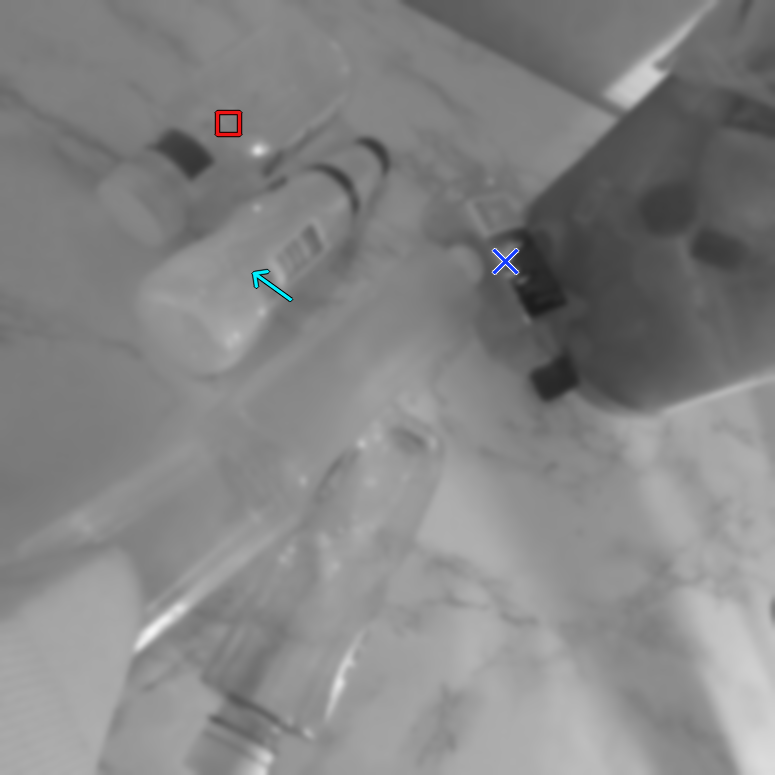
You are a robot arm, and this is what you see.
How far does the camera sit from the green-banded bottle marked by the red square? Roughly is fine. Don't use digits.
three hundred thirty-one millimetres
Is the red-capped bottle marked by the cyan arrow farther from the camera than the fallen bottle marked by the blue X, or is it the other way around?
the fallen bottle
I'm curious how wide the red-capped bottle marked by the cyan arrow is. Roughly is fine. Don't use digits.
fifty millimetres
